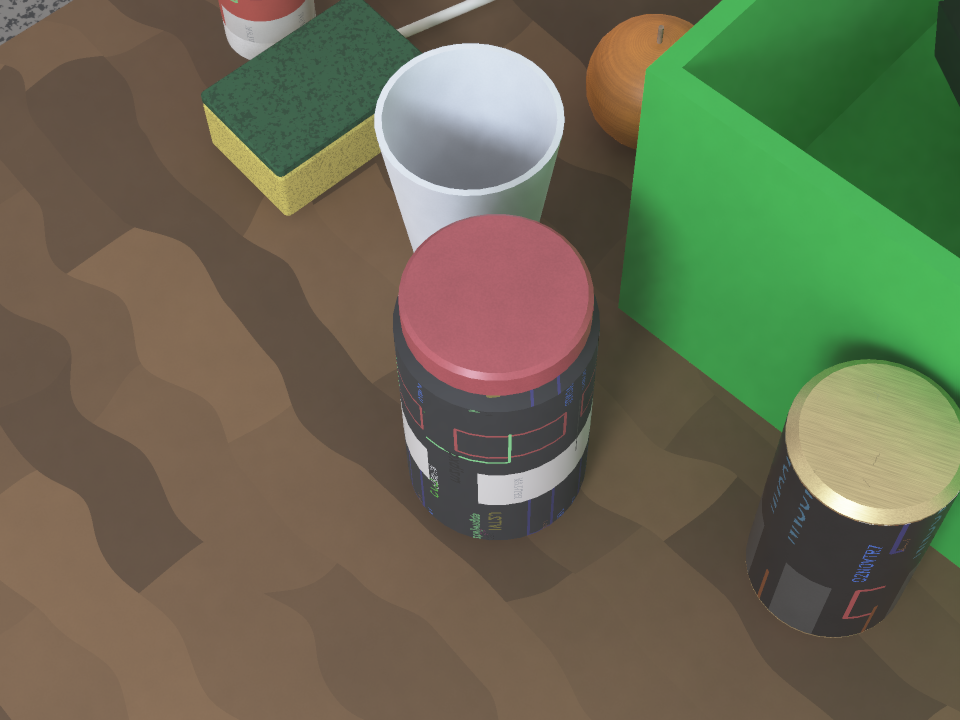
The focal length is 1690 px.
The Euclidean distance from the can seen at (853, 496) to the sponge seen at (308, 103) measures 33 centimeters.
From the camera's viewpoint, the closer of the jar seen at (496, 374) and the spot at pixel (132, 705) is the jar seen at (496, 374).
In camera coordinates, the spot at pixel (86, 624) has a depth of 70 centimeters.
